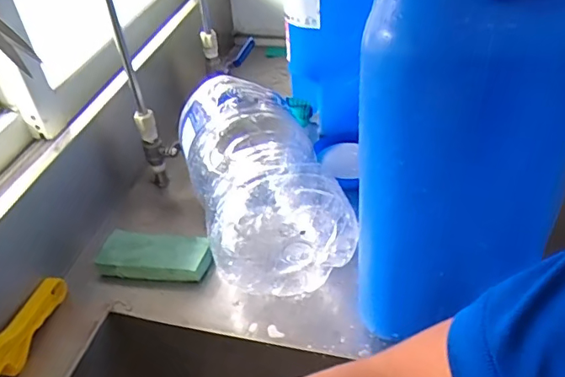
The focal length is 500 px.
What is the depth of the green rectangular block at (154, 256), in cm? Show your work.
Endpoints: (98, 253), (211, 263)
Physical span ≈ 15.8 cm
Apparent span = √((211 − 98)² + (263 − 253)²) = 113 px
Depth = focal length × physical span / apparent span = 500 × 15.8 / 113 = 69.9 cm
